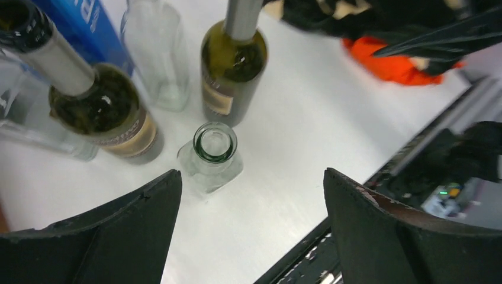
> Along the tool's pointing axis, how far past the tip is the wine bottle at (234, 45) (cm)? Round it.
The wine bottle at (234, 45): 15 cm.
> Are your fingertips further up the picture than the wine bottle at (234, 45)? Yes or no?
No.
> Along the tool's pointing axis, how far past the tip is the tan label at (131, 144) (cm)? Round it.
The tan label at (131, 144): 10 cm.
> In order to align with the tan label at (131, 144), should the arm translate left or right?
I'd say left.
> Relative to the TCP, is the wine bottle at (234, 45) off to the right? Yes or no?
no
